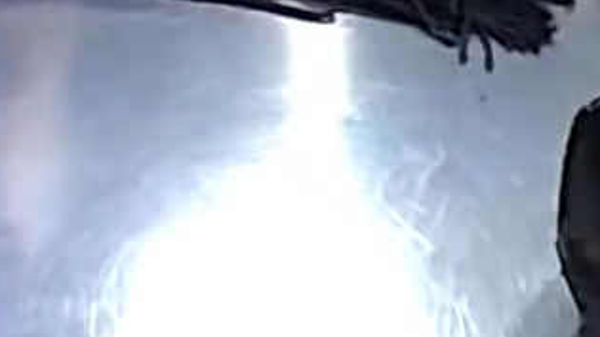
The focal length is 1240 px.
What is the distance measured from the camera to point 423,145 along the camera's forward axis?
0.712m

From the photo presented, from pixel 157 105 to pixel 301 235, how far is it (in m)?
0.162

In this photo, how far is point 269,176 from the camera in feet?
2.307

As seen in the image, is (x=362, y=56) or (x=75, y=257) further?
(x=362, y=56)

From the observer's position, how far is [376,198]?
676 mm

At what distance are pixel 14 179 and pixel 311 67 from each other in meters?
0.198

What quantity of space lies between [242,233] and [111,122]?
149mm

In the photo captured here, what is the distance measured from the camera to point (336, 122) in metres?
0.740

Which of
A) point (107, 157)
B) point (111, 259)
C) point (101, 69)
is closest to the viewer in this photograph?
point (111, 259)

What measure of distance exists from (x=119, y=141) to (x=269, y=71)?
0.106m

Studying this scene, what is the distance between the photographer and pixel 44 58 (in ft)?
2.800

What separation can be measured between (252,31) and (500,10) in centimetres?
16.7

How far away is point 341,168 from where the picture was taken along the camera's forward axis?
701 mm

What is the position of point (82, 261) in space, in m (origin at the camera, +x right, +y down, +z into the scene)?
(-0.114, 0.049, 0.657)

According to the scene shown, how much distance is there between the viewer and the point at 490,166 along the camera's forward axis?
0.698 m

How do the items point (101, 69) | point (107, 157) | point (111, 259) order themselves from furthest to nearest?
point (101, 69)
point (107, 157)
point (111, 259)

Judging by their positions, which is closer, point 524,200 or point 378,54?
point 524,200

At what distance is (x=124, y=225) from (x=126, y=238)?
0.052ft

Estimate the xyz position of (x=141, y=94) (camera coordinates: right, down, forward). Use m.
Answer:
(-0.100, -0.047, 0.791)

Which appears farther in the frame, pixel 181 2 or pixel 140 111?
pixel 181 2

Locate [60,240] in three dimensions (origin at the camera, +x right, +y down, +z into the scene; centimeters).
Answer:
(-13.0, 3.9, 67.9)

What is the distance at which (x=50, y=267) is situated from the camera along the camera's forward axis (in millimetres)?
656

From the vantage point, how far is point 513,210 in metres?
0.665
